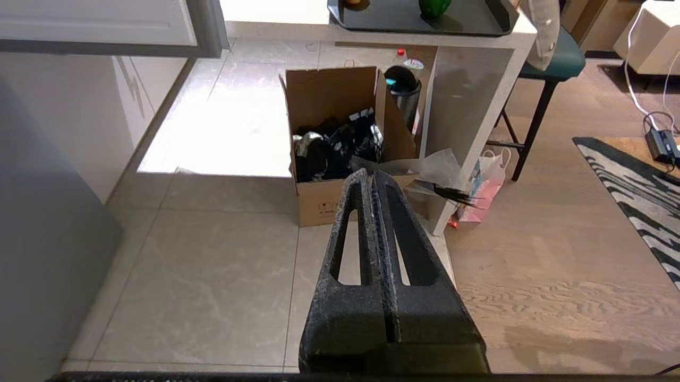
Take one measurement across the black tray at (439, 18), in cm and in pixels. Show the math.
Real size ≈ 38.2 cm
Edge pixels: (335, 18), (517, 18)
Apparent size = 517 − 335 = 182 px
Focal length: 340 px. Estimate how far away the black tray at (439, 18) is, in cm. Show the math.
Depth = focal length × real size / apparent size = 340 × 38.2 / 182 = 71.4 cm
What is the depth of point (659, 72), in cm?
200.8
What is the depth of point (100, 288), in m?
1.19
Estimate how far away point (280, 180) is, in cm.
154.2
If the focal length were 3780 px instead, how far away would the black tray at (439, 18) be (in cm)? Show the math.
Depth = focal length × real size / apparent size = 3780 × 38.2 / 182 = 793.4 cm
